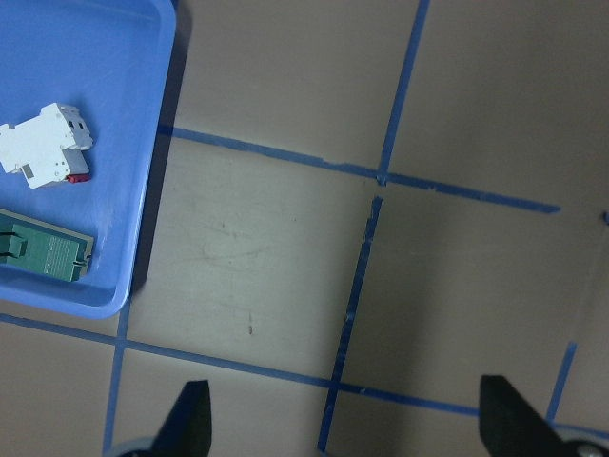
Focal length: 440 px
The depth of the point at (426, 323) is 469 mm.
The camera sees the point at (542, 261) at a depth of 455 mm.
The point at (438, 317) lies at a distance from the point at (542, 261) of about 122 mm.
